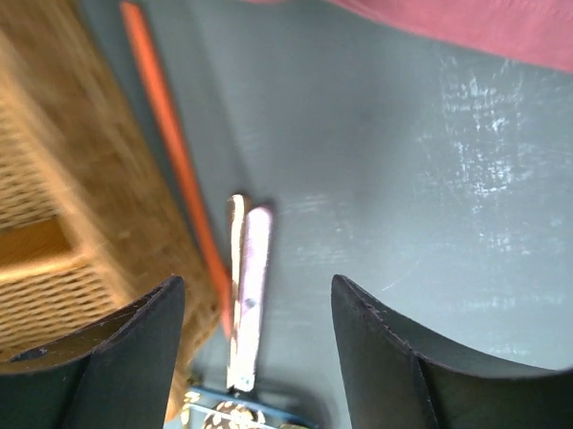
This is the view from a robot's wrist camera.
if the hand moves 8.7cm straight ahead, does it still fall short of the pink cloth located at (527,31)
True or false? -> false
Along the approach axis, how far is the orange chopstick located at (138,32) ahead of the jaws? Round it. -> about 9cm
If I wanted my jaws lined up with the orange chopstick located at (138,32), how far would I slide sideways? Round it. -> 5cm left
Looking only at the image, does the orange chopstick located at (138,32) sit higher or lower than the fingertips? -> higher
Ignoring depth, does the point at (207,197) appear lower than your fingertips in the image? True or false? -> false
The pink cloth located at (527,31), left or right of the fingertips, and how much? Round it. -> 9cm right
